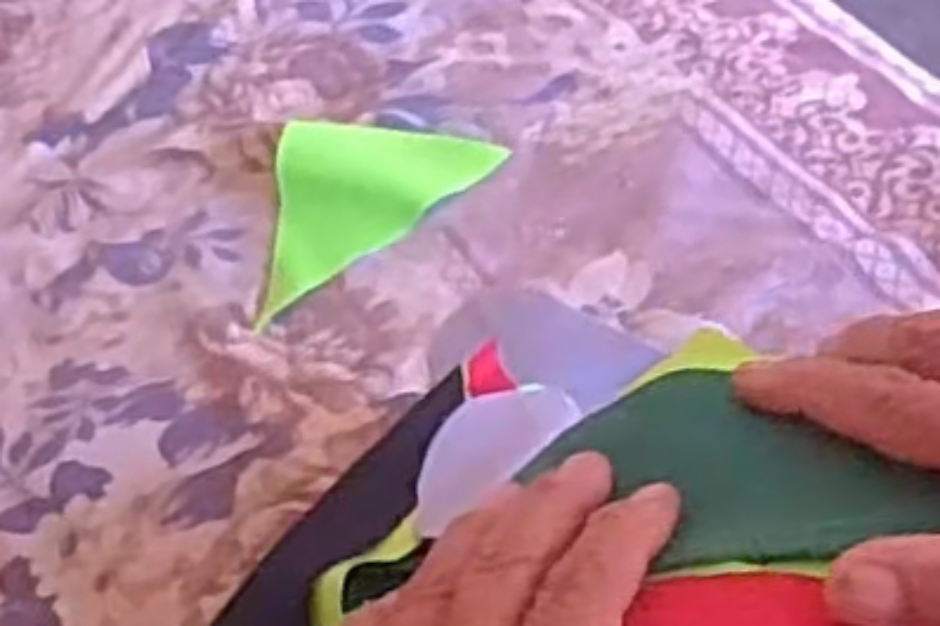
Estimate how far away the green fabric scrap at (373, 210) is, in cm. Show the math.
Edge pixels: (255, 312), (509, 151)
Actual span: about 18.2 cm
Span in the image = sqrt((509 - 255)^2 + (312 - 151)^2) = 301 px
Focal length: about 1460 px
Depth = focal length * actual span / span in the image = 1460 * 18.2 / 301 = 88.3 cm
